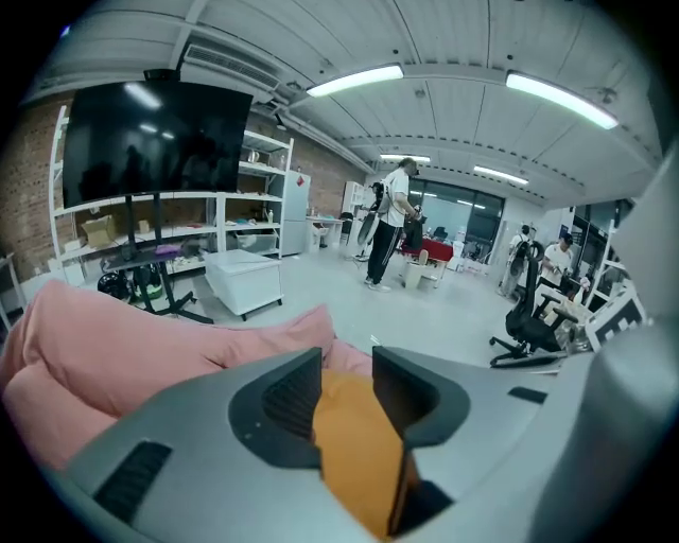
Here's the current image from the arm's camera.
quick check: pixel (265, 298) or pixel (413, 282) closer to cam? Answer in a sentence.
Checking pixel (265, 298) against pixel (413, 282), the one with less depth is pixel (265, 298).
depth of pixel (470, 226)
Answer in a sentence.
The distance between the lens and pixel (470, 226) is 4.05m.
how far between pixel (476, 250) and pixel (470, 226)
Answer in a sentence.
A string stretched from pixel (476, 250) to pixel (470, 226) would measure 0.78m.
